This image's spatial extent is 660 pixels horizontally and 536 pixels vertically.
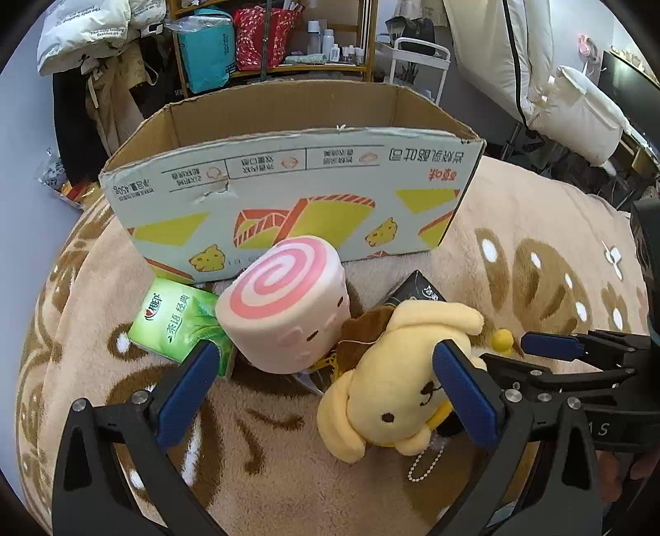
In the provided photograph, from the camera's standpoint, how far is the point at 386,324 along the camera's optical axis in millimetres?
134

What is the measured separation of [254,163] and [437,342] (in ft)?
0.398

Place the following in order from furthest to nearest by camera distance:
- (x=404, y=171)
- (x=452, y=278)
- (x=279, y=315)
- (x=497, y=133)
1. (x=497, y=133)
2. (x=452, y=278)
3. (x=404, y=171)
4. (x=279, y=315)

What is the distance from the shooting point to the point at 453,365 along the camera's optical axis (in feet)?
0.286

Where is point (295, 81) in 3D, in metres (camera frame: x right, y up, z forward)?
(-0.029, 0.177, 0.192)

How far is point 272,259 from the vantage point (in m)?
0.146

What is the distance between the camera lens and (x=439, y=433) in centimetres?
13.6

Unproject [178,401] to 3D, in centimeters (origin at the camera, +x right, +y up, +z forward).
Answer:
(-5.0, -4.5, 6.6)

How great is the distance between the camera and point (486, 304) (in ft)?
0.630

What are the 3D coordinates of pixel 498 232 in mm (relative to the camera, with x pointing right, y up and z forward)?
(197, 41, 242)

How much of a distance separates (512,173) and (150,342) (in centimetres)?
53.2

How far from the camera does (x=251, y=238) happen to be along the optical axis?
156 mm

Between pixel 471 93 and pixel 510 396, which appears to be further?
pixel 471 93

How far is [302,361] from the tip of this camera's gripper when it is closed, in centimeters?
2.2

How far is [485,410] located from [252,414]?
13.9cm

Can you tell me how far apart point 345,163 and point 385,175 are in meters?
0.027

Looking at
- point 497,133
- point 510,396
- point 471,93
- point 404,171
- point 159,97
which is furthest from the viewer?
point 497,133

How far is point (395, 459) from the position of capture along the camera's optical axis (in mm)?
129

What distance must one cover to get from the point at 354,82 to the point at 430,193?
14.5 centimetres

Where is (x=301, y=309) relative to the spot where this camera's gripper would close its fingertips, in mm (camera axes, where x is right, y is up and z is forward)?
(-11, 16, -13)

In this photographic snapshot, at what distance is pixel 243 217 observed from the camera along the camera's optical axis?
0.142m

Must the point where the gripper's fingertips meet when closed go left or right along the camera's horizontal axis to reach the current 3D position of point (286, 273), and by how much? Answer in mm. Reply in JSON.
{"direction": "left", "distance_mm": 21}

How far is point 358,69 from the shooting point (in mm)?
686

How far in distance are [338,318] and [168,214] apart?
11.5cm

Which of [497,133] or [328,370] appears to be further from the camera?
[497,133]

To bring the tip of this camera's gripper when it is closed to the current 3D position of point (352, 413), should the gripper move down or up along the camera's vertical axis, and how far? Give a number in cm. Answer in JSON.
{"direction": "down", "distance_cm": 4.0}
